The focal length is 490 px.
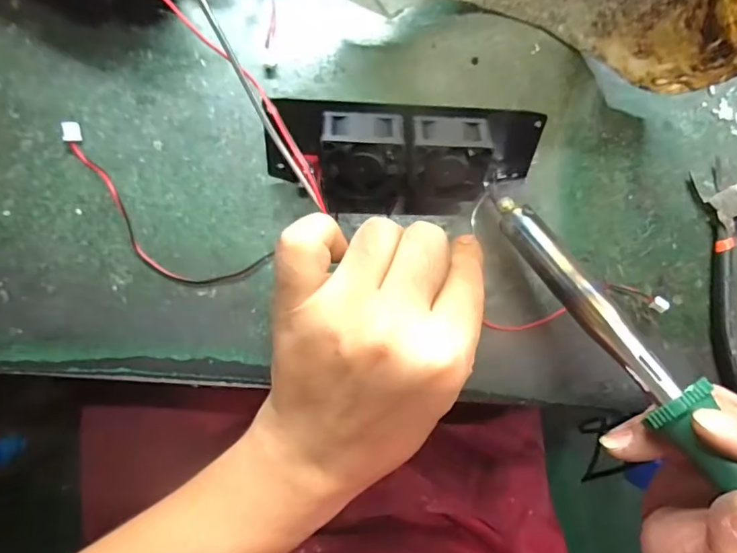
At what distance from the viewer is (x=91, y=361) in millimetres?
271

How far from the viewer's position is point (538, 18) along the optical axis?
0.306m

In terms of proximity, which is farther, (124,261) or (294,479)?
(124,261)

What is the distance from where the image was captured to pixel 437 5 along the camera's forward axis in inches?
12.04

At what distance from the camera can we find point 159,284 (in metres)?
0.278

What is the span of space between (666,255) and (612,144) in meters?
0.077

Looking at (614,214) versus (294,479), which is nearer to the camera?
(294,479)

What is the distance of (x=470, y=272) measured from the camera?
0.225 m

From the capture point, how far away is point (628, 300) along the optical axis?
0.957 ft

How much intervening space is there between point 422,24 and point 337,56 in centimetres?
5.6

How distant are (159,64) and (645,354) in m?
0.298

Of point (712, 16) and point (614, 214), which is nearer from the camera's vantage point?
point (712, 16)

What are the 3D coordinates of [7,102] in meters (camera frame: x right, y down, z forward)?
(-0.192, -0.092, 0.287)

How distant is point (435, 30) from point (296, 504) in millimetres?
275

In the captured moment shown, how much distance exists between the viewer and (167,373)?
273mm

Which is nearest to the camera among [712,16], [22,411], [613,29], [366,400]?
[366,400]

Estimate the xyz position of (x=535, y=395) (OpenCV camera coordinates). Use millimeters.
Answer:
(99, 71, 281)

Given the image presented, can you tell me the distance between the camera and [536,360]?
283 mm

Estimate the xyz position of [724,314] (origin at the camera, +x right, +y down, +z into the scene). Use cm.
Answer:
(21.8, 2.3, 28.5)

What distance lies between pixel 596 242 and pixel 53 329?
307mm

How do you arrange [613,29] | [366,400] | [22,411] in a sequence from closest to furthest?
[366,400] < [613,29] < [22,411]

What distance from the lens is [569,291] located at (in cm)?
23.7

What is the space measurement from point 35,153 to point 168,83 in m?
0.079
